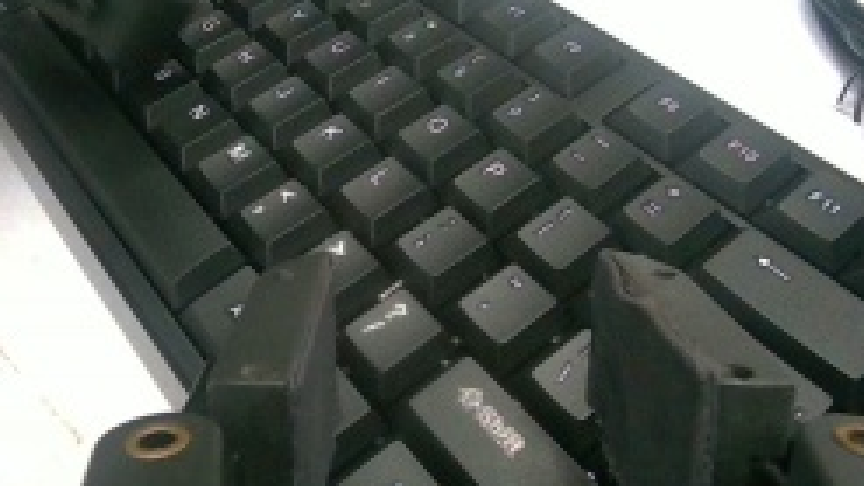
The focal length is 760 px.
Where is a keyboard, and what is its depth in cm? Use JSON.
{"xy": [390, 120], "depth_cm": 17.1}
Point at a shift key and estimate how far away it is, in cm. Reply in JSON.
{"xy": [505, 470], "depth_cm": 12.0}
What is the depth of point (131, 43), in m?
0.19
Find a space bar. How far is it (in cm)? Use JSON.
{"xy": [183, 253], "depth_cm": 15.4}
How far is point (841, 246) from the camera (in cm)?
13.9
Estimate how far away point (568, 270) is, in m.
0.14
